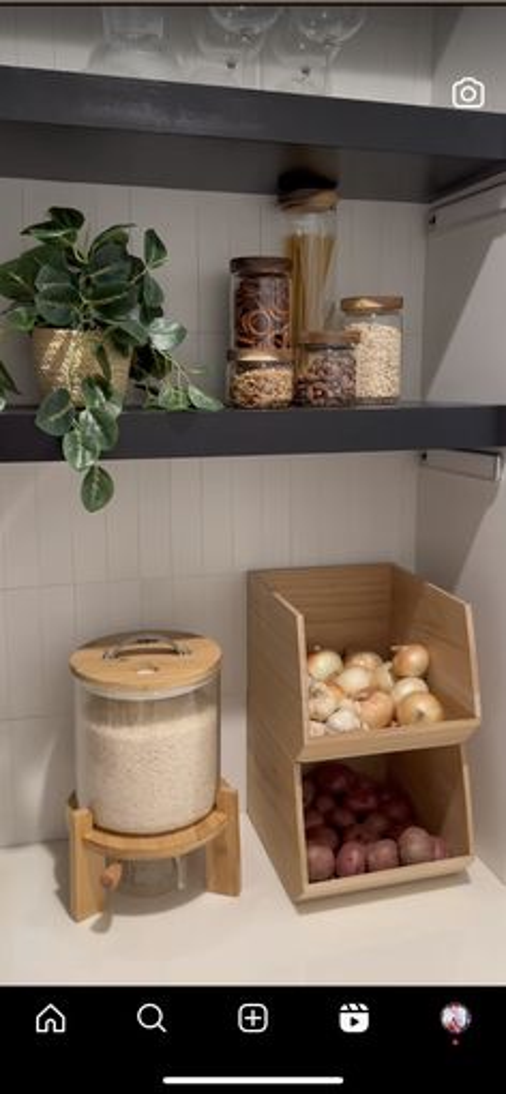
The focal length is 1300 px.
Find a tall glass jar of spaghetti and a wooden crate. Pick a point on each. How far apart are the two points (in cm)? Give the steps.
Tall glass jar of spaghetti: at (311, 256), depth: about 177.6 cm
Wooden crate: at (378, 754), depth: about 186.4 cm
Offset across the image: about 70.1 cm
Depth offset = 186.4 - 177.6 = 8.8 cm
Total distance = sqrt(offset across the image^2 + depth offset^2) = sqrt(70.1^2 + 8.8^2) = 70.7 cm
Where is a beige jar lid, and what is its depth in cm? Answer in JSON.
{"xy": [146, 661], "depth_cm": 168.2}
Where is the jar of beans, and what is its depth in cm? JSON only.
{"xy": [376, 346], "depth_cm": 170.8}
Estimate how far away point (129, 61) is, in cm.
165.5
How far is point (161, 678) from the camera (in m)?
1.62
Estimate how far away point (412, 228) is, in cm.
189.8
